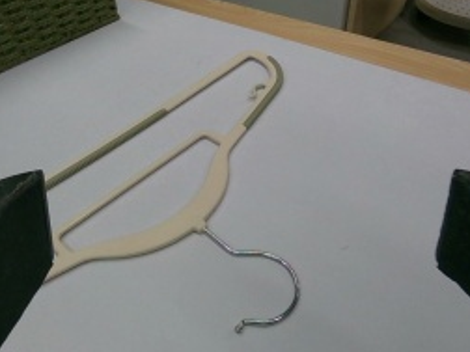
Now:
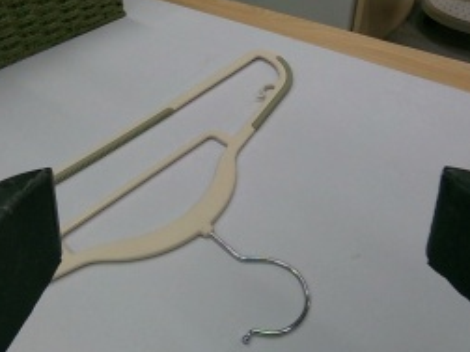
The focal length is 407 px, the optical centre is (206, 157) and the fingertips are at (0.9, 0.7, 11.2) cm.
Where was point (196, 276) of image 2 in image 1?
[191, 270]
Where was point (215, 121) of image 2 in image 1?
[208, 121]
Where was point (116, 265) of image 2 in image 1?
[114, 262]
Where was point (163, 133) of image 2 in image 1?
[157, 133]
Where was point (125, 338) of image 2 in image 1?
[123, 330]
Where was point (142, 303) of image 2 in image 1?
[139, 297]
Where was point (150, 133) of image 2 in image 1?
[144, 133]
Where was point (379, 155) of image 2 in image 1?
[369, 152]
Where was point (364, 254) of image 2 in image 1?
[354, 246]
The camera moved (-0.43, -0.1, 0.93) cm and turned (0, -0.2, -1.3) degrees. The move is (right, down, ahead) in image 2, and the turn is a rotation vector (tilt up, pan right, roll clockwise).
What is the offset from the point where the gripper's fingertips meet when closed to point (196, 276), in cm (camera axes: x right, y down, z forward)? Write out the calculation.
Same point in image 1: (191, 270)
Lens distortion: small
Without the rotation = (191, 270) rotated by (0, 0.2, 1.3) degrees = (190, 270)
Parallax in x = 190 - 196 = -6 px, too small to triangulate
Depth ≈ 23.6 cm
Right of the camera = (x - centre x) * depth / focal length = (196 - 206) * 23.6 / 407 = -0.6 cm
Down from the camera = (y - centre y) * depth / focal length = (276 - 157) * 23.6 / 407 = 6.9 cm
Offset = (right, down, depth) - fingertips = (-0.6, 6.9, 23.6) - (0.9, 0.7, 11.2) = (-1.5, 6.2, 12.4) cm
Between the fingers? no
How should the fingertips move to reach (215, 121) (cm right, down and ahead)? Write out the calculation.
Same point in image 1: (208, 121)
Lens distortion: small
Without the rotation = (208, 121) rotated by (0, 0.2, 1.3) degrees = (210, 121)
Parallax in x = 210 - 215 = -5 px, too small to triangulate
Depth ≈ 34.9 cm
Right of the camera = (x - centre x) * depth / focal length = (215 - 206) * 34.9 / 407 = 0.8 cm
Down from the camera = (y - centre y) * depth / focal length = (121 - 157) * 34.9 / 407 = -3.1 cm
Offset = (right, down, depth) - fingertips = (0.8, -3.1, 34.9) - (0.9, 0.7, 11.2) = (-0.1, -3.8, 23.7) cm
Between the fingers? no
